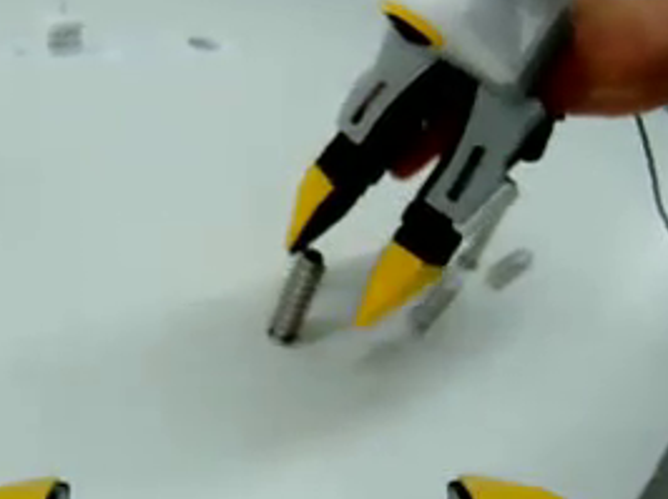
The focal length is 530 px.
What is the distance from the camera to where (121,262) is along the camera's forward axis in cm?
28.2

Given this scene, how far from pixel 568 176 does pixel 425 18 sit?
0.520 metres

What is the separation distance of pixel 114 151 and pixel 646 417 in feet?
1.431

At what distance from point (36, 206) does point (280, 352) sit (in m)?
0.174

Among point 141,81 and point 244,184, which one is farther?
point 141,81

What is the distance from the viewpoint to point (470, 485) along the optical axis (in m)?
0.109

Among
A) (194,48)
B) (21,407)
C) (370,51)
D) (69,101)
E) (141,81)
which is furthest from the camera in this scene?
(370,51)

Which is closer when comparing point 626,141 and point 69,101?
point 69,101

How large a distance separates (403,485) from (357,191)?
147mm

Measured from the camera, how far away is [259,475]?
21.7 cm

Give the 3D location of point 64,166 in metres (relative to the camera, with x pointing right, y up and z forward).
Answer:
(-0.183, 0.057, 0.328)

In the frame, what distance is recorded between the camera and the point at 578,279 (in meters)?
0.435

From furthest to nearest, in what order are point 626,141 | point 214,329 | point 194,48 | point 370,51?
point 626,141 > point 370,51 > point 194,48 > point 214,329

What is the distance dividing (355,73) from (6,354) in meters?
0.541

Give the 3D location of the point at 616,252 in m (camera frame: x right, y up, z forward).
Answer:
(0.301, -0.004, 0.507)

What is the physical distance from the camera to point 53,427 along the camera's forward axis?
0.196 meters

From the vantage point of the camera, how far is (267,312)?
0.292 meters

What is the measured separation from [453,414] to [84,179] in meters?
0.274

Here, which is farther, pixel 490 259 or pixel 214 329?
pixel 490 259

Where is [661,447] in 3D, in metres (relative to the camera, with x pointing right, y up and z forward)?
(0.238, -0.138, 0.308)

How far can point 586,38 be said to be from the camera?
20.3 cm

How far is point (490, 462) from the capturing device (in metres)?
0.261

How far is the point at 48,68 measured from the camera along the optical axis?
0.425 m
